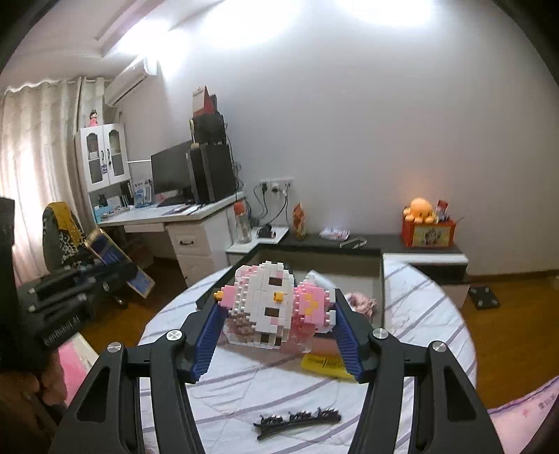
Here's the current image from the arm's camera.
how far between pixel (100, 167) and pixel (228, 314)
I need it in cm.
The 3D distance between pixel (100, 167) and pixel (228, 314) comes to 240.0cm.
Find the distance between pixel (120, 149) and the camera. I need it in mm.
Measured from the camera, pixel (120, 149) is 1752mm away.
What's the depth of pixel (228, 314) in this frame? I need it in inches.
In camera coordinates, pixel (228, 314) has a depth of 3.9in.
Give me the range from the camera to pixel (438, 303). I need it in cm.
Pixel (438, 303) has a depth from the camera of 28.3cm.
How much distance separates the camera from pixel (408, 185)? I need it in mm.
From the lens, pixel (408, 185) is about 1126mm away.
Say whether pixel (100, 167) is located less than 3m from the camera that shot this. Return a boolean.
True
